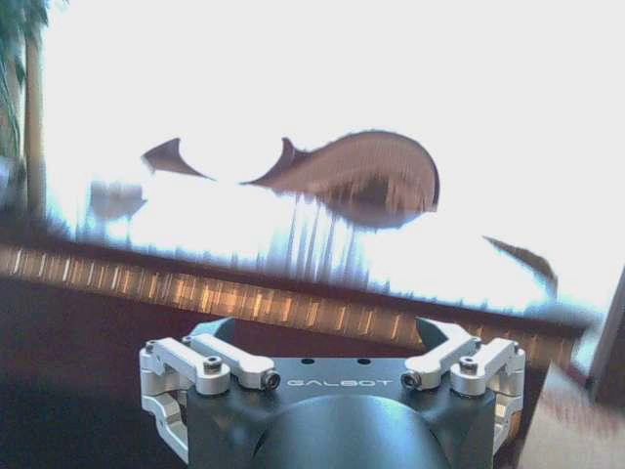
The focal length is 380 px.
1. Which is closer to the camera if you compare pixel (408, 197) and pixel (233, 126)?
pixel (408, 197)
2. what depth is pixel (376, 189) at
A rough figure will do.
166 cm
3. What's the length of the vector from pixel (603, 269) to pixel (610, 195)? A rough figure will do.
35 cm
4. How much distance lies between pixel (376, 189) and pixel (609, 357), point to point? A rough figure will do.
127 cm
